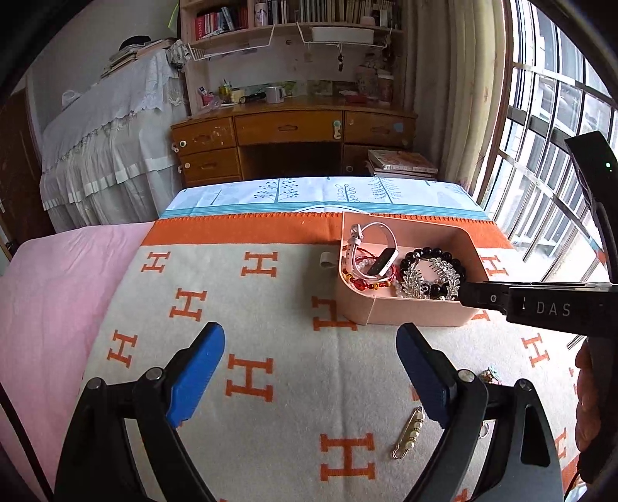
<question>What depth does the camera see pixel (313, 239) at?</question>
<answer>Roughly 33.1 centimetres</answer>
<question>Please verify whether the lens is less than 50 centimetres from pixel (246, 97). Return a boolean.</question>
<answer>False</answer>
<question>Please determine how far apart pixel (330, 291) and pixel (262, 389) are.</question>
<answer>Roughly 13.2 centimetres</answer>
